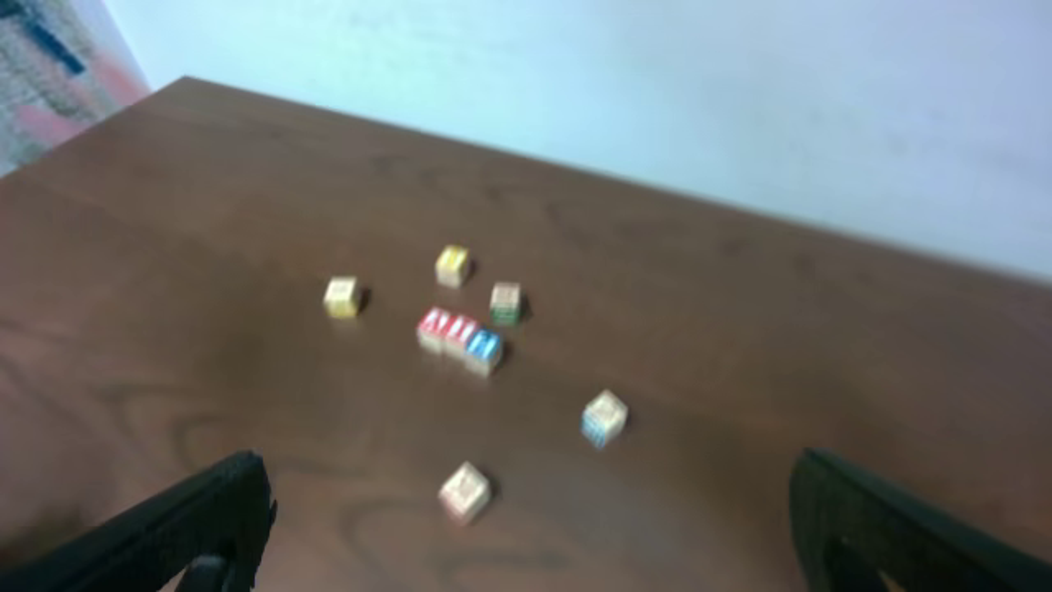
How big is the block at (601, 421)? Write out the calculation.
Actual size ≈ 4.8 cm
Opposite edges: (586, 437), (621, 402)
Size in the image = sqrt((621 - 586)^2 + (437 - 402)^2) = 49 px
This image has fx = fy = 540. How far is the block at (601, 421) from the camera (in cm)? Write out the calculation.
Depth = focal length * actual size / size in the image = 540 * 4.8 / 49 = 52.9 cm
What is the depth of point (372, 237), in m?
0.719
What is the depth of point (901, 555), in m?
0.067
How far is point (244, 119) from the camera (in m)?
0.933
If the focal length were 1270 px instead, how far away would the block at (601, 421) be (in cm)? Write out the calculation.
Depth = focal length * actual size / size in the image = 1270 * 4.8 / 49 = 124.4 cm
